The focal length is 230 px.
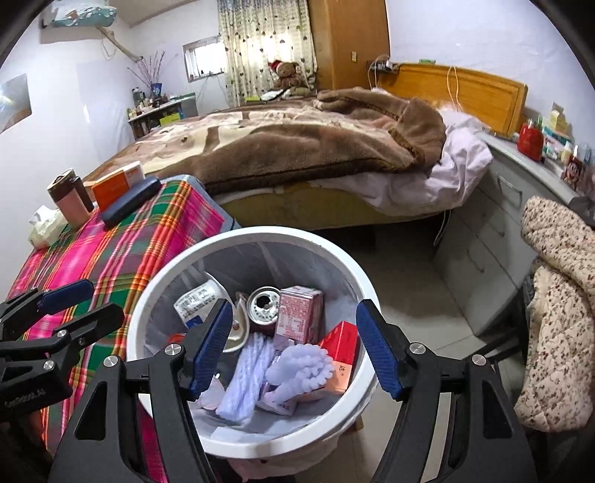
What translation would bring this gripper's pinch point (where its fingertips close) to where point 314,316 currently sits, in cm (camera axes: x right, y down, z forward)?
(2.2, 3.6, 10.2)

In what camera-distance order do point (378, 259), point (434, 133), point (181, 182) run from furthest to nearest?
point (378, 259)
point (434, 133)
point (181, 182)

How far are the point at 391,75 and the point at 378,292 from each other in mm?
1655

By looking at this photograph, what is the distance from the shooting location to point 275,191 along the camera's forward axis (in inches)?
24.09

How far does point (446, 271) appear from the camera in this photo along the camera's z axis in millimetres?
717

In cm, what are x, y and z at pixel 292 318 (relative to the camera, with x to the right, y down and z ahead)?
(0.1, 7.4, 22.8)

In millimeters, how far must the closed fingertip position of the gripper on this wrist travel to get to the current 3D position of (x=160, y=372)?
83

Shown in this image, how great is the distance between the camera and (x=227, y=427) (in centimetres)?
15.2

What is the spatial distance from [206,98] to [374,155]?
99.65 inches

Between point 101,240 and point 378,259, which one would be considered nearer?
point 101,240

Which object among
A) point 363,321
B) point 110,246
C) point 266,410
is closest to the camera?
point 363,321

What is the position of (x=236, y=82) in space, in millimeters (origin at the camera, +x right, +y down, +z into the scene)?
(-606, -1820, 2010)

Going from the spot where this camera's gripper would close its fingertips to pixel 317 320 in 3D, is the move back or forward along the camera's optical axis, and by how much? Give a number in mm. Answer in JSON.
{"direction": "forward", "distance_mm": 111}

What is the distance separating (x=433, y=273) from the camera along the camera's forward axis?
2.553 feet

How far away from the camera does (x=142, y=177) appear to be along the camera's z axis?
0.405 metres

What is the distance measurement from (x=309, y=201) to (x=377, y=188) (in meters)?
0.191

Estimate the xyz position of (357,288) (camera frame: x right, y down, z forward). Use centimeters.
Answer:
(6.0, 3.8, 19.8)

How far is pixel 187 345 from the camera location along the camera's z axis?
0.076 meters

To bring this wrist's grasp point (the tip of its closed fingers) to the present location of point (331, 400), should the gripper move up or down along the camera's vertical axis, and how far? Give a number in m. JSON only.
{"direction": "down", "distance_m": 0.089}

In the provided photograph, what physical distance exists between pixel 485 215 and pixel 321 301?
23.54 inches

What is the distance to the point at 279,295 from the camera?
0.262 metres

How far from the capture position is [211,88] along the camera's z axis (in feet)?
6.831

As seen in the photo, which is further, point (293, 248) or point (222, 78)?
point (222, 78)

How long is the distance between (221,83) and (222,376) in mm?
2829

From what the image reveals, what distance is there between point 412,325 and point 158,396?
2.517 feet

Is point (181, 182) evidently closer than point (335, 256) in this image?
No

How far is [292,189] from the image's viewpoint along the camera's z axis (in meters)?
0.609
